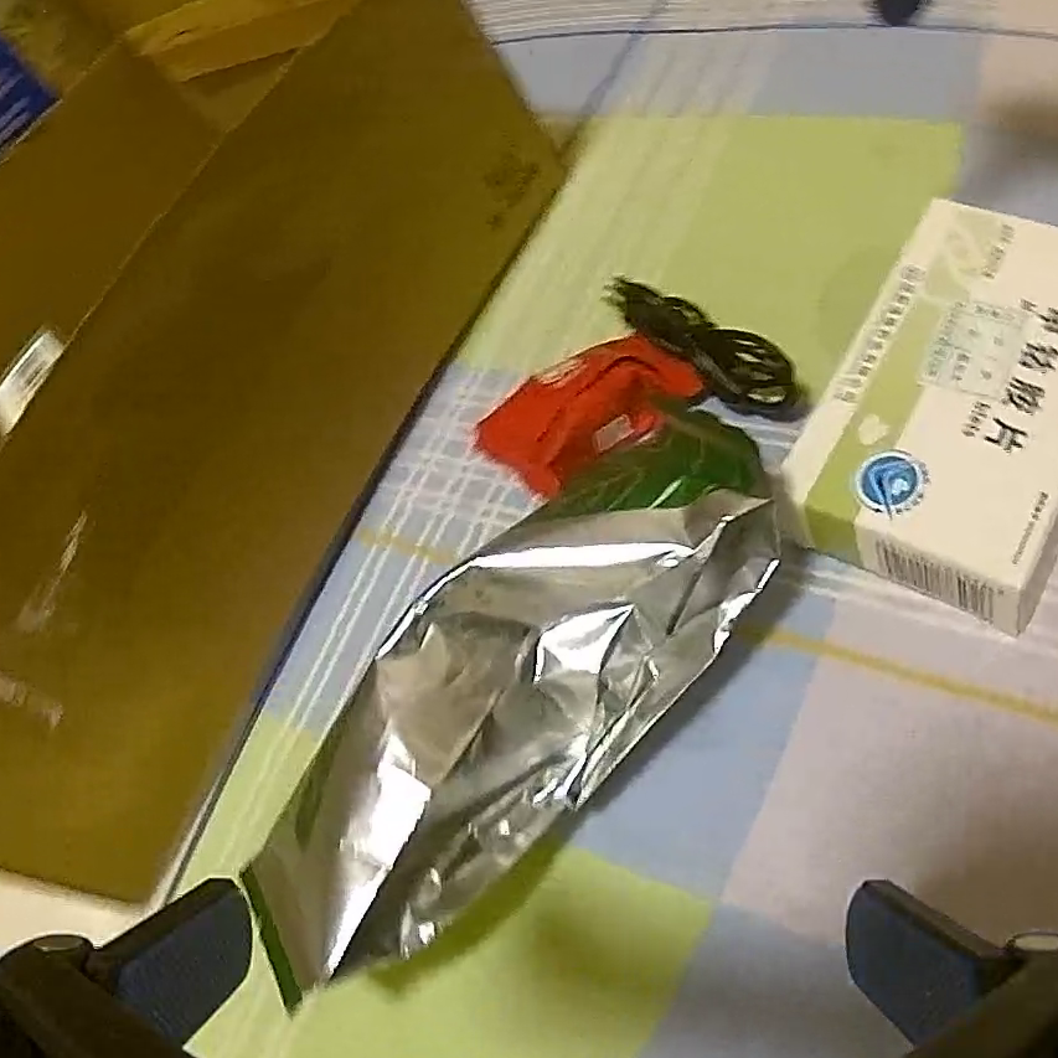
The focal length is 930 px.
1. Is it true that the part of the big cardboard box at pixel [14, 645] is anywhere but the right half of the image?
yes
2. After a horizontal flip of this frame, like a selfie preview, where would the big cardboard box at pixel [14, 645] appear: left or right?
right
